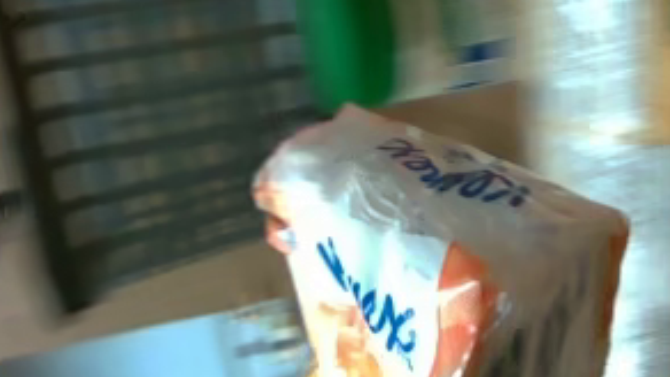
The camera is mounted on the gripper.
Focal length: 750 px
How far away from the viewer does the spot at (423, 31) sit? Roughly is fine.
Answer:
approximately 25 cm
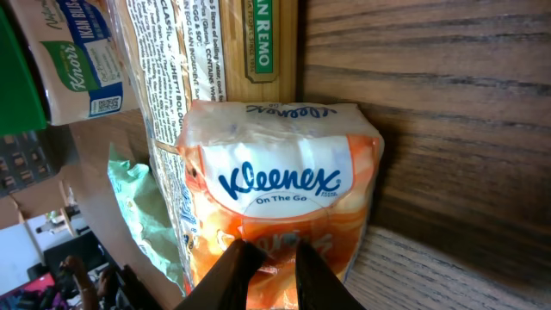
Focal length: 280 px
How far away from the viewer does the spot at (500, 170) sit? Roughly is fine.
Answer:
approximately 7 cm
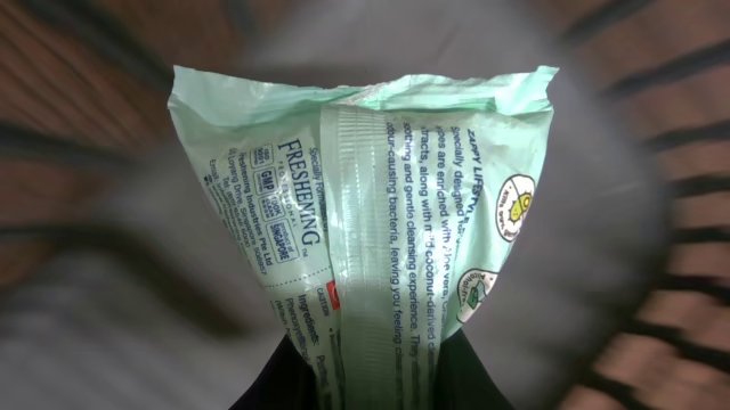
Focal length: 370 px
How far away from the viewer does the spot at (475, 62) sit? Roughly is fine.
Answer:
approximately 18 cm
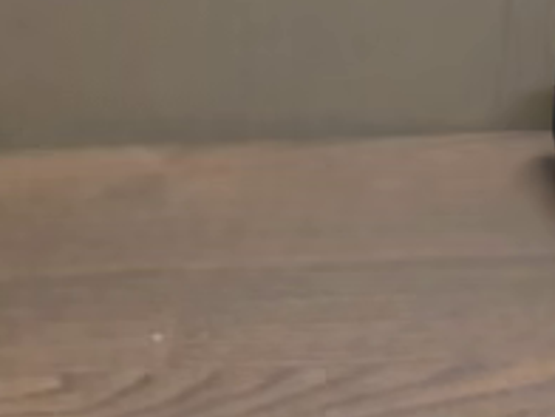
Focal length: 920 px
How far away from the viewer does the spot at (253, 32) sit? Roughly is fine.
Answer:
approximately 61 cm
